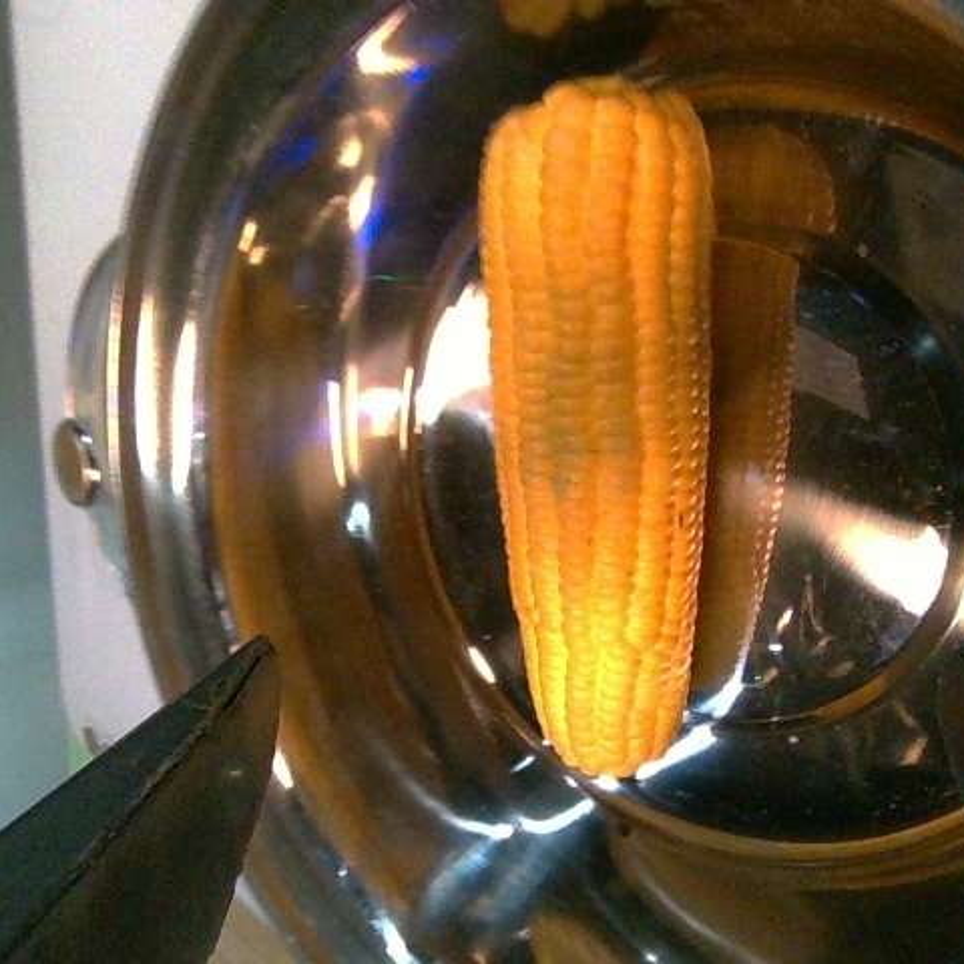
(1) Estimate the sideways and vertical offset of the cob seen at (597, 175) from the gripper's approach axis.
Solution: Right: 0.1 cm; up: 4.8 cm.
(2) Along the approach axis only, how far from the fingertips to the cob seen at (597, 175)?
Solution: 7.0 cm.
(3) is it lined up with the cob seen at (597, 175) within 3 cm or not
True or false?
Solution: False.
